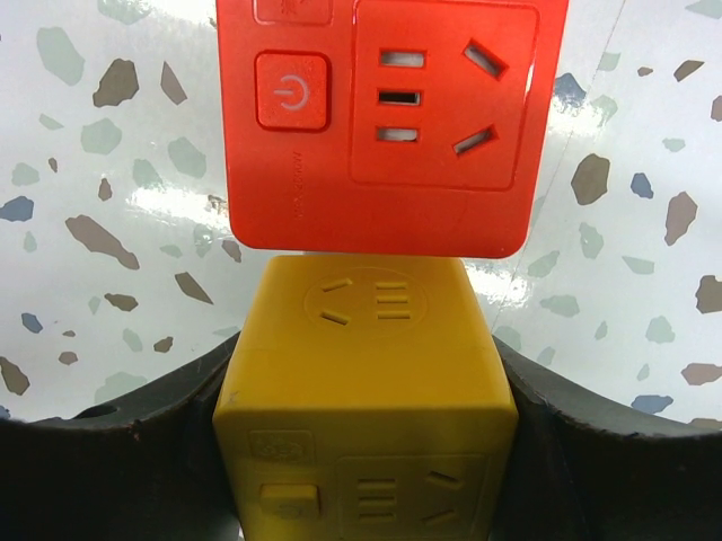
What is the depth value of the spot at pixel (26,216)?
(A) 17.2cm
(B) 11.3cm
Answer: A
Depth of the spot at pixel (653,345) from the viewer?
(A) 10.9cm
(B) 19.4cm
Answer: B
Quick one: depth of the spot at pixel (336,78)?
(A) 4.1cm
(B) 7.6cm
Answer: B
